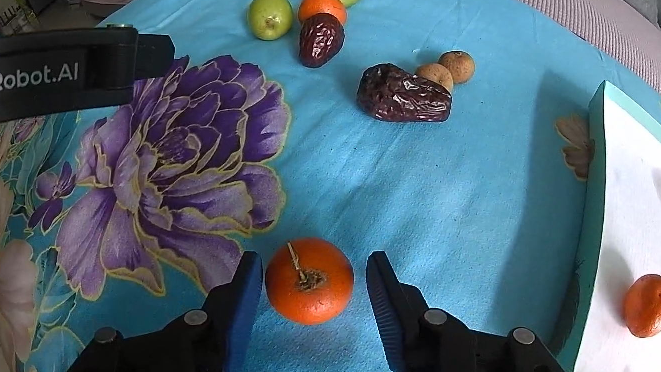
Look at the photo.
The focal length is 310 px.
> Tell me if the orange seen at x=308, y=276 would slide into a 0.02 m opening without touching the sides.
No.
> Estimate the distance between the camera and the tangerine seen at x=319, y=2. Measure in metres. Tell me briefly.
The depth is 0.213 m.
> The dark date seen at x=392, y=93 is how far from the camera in metres? Tell me briefly.
Estimated at 0.157 m.
> What's the depth of the orange seen at x=308, y=276 in this frame in metres? Tell me briefly.
The depth is 0.109 m.
